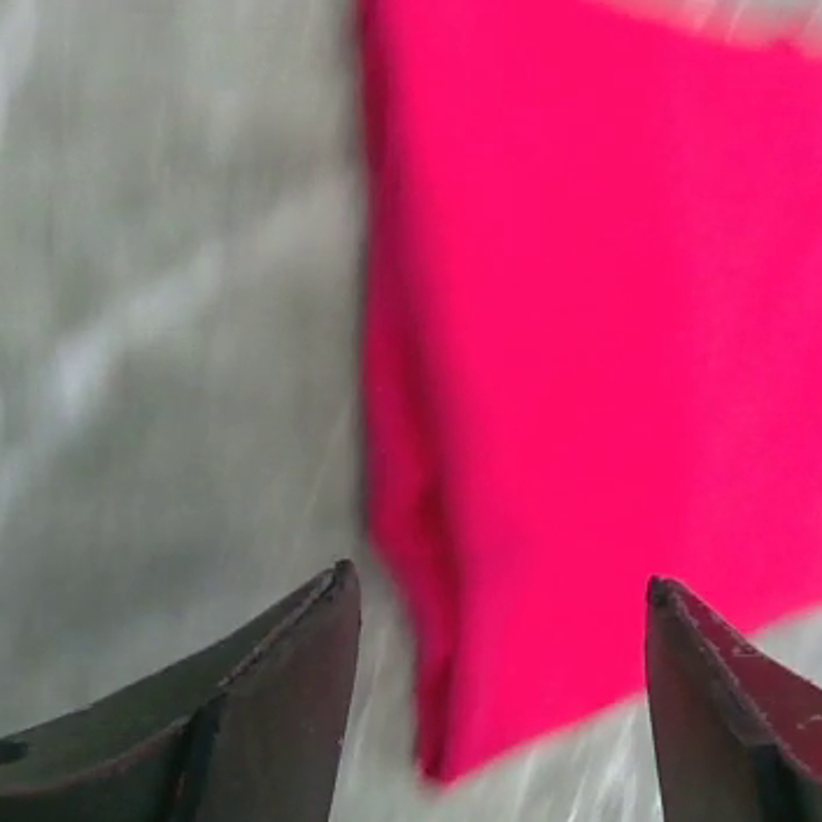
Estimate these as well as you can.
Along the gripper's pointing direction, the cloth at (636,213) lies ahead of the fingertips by 15.6 cm.
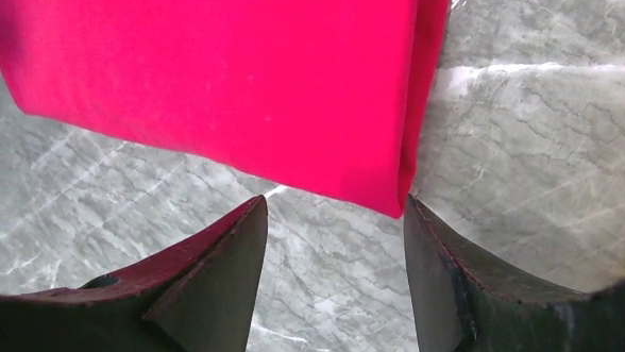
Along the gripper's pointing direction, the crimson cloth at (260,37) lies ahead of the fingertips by 7.2 cm.
